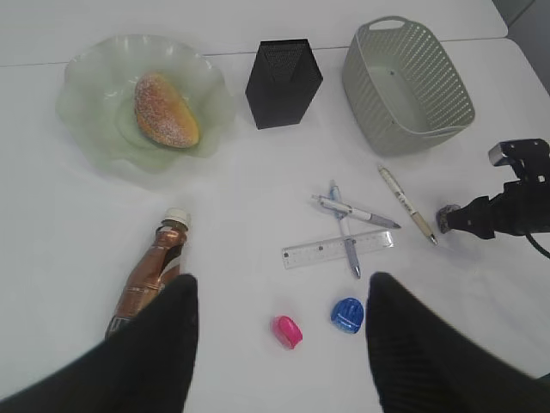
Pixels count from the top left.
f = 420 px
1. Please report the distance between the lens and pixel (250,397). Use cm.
48.9
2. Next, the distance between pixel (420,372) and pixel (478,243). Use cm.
64.6
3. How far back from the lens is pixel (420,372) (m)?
0.081
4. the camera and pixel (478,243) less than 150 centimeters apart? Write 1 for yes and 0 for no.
1
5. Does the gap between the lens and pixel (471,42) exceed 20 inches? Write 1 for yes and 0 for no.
1
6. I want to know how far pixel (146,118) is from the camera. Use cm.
54.8
